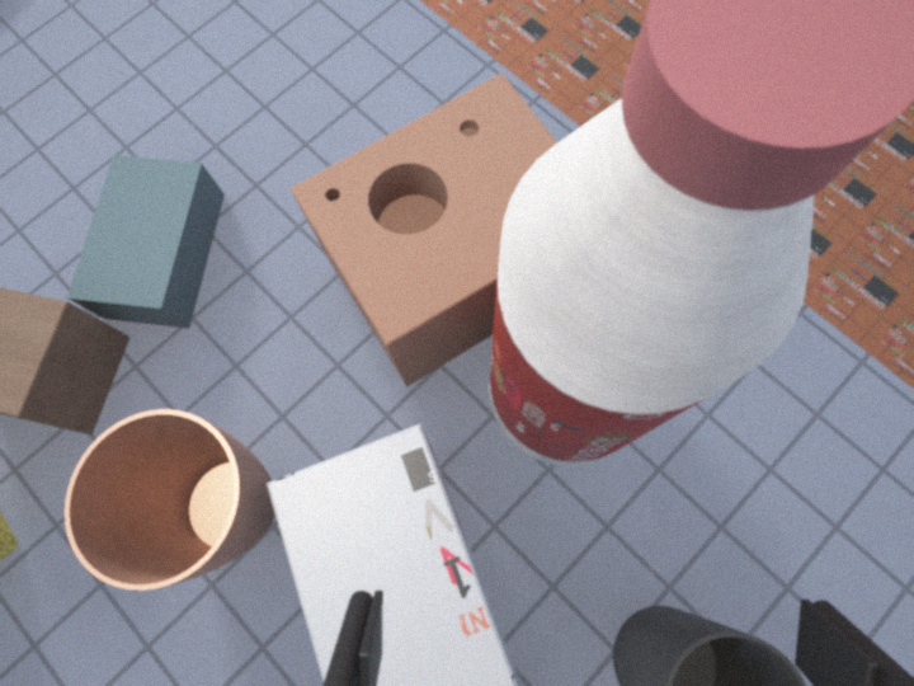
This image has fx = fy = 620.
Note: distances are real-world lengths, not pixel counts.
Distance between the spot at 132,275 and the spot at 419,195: 11 cm
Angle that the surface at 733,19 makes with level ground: 0°
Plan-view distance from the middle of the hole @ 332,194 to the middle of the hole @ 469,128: 5 cm
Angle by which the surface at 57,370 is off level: 90°
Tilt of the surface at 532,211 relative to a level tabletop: 65°
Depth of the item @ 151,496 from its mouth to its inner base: 6 cm
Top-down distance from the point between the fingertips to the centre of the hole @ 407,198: 13 cm
